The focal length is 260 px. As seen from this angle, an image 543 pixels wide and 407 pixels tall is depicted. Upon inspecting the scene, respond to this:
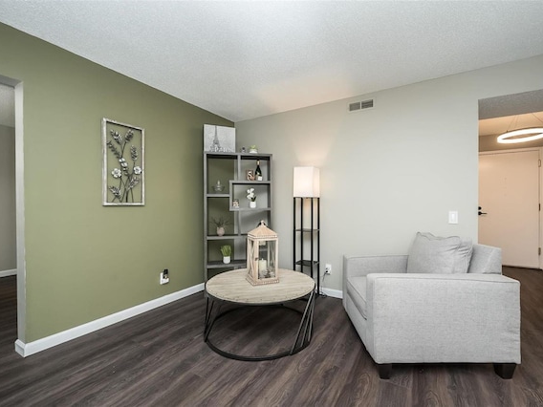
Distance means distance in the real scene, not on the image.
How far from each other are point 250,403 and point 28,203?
216 centimetres

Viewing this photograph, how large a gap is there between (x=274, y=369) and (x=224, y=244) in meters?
2.17

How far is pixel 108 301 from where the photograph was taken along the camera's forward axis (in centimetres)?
258

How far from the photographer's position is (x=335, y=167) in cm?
318

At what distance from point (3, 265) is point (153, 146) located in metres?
3.74

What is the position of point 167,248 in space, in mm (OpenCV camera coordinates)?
(-1216, 537, 3143)

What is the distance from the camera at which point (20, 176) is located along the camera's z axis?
2.08m

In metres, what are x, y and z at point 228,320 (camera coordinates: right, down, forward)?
(-0.41, 1.16, 2.59)

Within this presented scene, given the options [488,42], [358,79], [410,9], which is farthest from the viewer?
[358,79]

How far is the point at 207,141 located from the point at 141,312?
2.10m

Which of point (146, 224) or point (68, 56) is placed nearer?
point (68, 56)

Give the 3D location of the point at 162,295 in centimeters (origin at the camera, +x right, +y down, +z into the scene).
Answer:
(-124, 106, 307)

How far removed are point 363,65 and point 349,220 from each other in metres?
1.65

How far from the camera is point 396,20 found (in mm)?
1760

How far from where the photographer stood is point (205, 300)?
125 inches

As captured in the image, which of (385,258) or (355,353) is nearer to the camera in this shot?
(355,353)

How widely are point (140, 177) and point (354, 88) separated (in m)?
2.51

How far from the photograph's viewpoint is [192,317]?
269 cm

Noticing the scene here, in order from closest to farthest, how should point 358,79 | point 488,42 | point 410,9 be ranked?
1. point 410,9
2. point 488,42
3. point 358,79

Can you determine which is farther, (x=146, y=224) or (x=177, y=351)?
(x=146, y=224)

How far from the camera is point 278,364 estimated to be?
186 cm

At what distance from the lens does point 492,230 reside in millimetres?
4618

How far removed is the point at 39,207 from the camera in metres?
2.15
